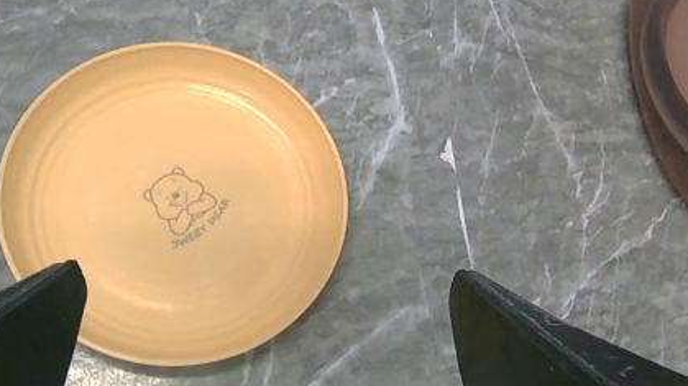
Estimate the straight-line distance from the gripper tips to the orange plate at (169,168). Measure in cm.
26.1 centimeters away.
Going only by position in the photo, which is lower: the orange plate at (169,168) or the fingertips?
The fingertips are lower in the photo.
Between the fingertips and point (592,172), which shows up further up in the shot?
Point (592,172) is further up in the shot.
